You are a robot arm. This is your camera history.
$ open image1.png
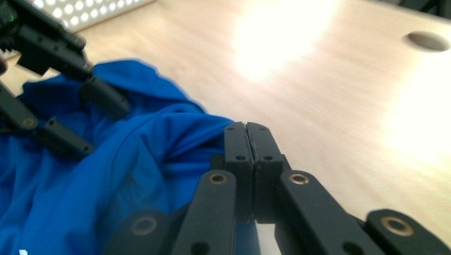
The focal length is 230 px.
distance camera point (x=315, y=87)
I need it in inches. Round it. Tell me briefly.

About 9 in.

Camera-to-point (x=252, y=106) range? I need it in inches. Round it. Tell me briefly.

Roughly 9 in.

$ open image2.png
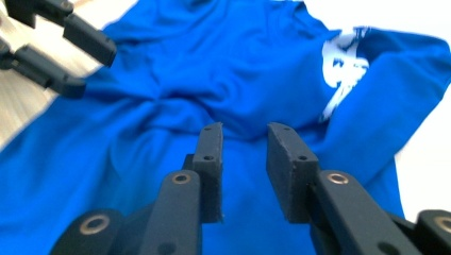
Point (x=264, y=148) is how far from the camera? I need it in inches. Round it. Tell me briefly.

The camera is 6 in from point (x=264, y=148).

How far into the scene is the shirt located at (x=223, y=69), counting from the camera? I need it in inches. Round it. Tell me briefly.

The camera is 8 in from the shirt located at (x=223, y=69).

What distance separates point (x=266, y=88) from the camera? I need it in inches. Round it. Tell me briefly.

Its depth is about 7 in.

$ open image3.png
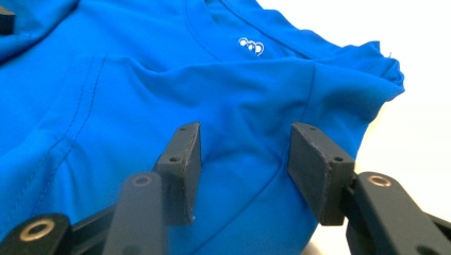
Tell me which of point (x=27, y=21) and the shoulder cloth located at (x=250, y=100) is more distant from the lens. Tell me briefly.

Looks like point (x=27, y=21).

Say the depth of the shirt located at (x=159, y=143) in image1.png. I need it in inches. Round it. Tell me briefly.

Roughly 7 in from the viewpoint.

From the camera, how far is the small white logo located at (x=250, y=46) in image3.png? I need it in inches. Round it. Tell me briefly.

Around 6 in.

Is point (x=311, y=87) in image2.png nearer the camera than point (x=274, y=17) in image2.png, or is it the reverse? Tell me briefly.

Point (x=311, y=87) in image2.png is nearer.

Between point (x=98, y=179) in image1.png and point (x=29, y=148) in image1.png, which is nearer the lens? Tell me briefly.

Point (x=98, y=179) in image1.png is nearer.

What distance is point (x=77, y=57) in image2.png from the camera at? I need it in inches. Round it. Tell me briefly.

Its depth is about 10 in.

